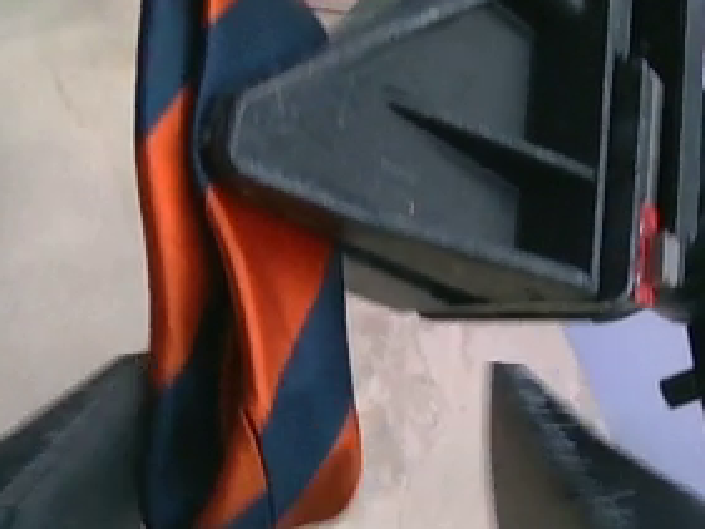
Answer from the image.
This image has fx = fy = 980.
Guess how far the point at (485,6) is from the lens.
around 7.3 inches
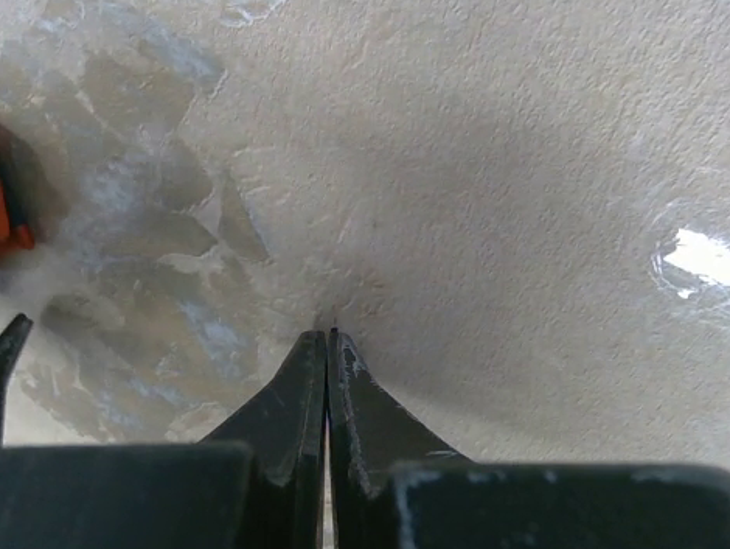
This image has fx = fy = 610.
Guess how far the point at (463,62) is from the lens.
around 4.5 inches
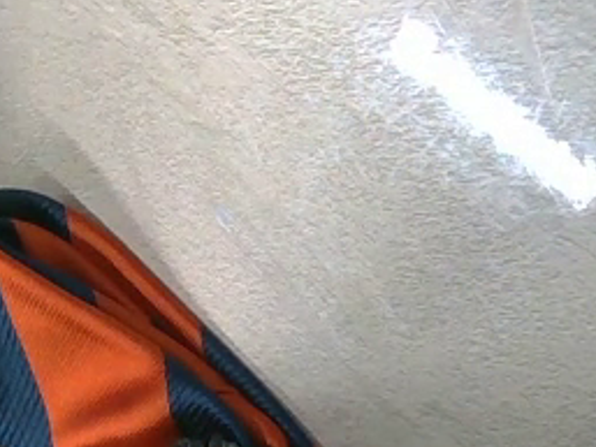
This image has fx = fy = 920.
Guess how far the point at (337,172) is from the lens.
around 5.2 inches
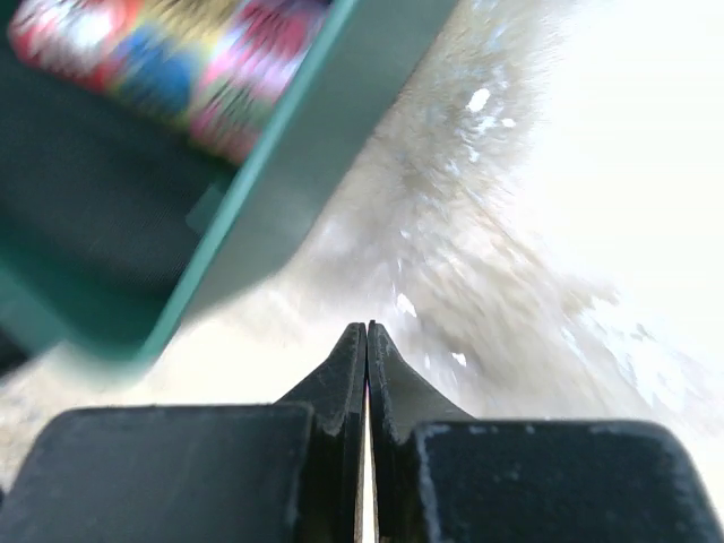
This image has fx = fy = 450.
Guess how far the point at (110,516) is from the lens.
around 1.1 inches
